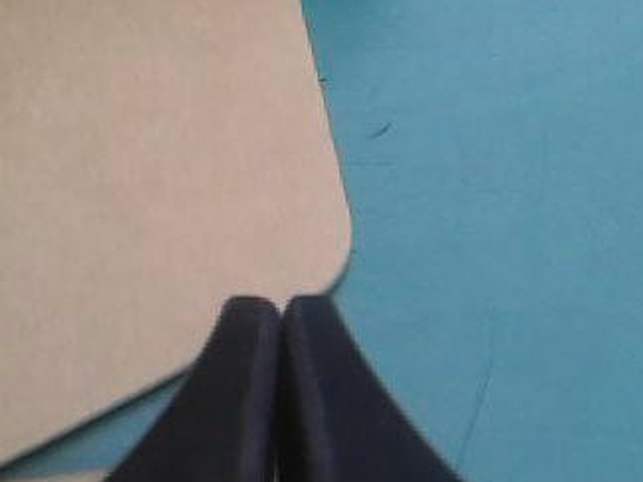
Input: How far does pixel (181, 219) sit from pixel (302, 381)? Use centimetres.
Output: 16.7 centimetres
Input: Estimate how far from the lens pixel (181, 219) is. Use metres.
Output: 0.261 metres
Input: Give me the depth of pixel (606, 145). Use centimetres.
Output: 28.0 centimetres
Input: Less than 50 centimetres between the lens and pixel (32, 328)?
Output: yes
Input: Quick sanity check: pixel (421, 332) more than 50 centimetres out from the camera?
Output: no
